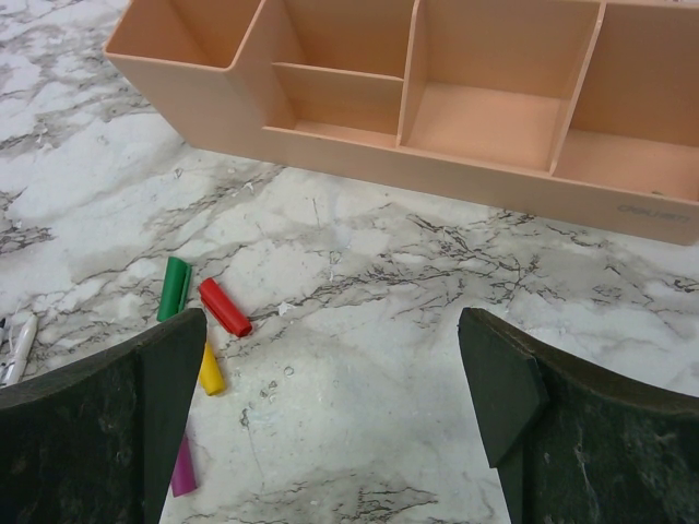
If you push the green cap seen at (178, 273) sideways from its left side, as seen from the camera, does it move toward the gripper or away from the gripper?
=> toward the gripper
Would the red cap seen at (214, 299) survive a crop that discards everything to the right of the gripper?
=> yes
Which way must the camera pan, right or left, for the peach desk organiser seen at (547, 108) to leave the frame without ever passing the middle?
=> left
